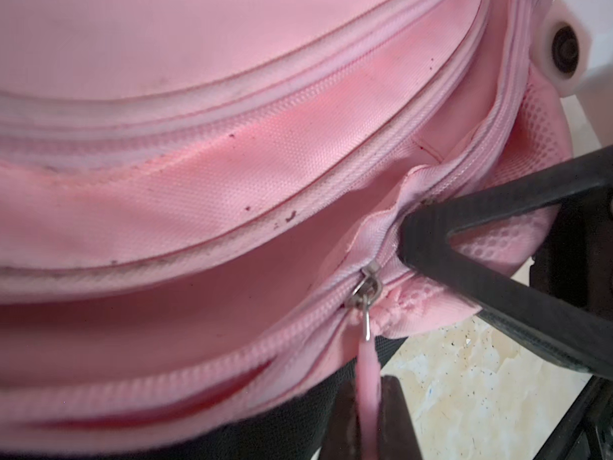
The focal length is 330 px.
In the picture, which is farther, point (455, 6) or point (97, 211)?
point (455, 6)

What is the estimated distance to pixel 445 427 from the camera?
0.638 feet

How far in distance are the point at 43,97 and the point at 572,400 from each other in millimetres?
382

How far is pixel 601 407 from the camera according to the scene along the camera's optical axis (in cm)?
26.8

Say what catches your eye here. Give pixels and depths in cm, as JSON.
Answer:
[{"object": "backpack", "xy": [192, 27], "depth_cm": 7.8}]

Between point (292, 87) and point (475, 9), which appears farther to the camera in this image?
point (475, 9)

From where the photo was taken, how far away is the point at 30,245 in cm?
7.7

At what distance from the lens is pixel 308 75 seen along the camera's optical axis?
0.092 m

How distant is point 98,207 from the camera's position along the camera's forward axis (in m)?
0.080

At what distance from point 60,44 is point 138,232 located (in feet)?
0.122

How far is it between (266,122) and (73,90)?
1.55 inches

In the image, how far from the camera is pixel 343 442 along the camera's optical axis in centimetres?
7.1

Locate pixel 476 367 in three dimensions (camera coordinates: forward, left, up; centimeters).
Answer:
(21.3, -11.6, -8.7)

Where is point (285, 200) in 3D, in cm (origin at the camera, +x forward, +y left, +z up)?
(9.1, 0.5, 0.8)

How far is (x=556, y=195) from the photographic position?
8.5cm

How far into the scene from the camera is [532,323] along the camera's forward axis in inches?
3.20

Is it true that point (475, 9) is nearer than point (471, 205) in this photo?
No

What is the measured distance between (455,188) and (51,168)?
105 mm
